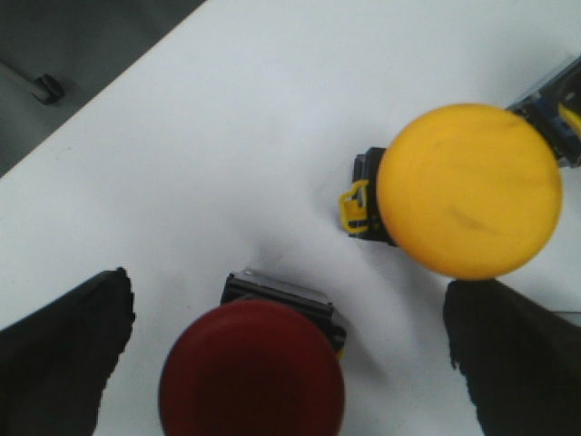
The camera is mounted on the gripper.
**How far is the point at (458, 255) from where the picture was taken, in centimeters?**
9.3 cm

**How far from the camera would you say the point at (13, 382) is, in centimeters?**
6.2 cm

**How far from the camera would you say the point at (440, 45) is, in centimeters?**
17.1 cm

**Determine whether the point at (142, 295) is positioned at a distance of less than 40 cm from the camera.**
yep

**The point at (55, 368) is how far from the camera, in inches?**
2.9 in

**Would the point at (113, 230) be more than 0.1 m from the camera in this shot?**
yep

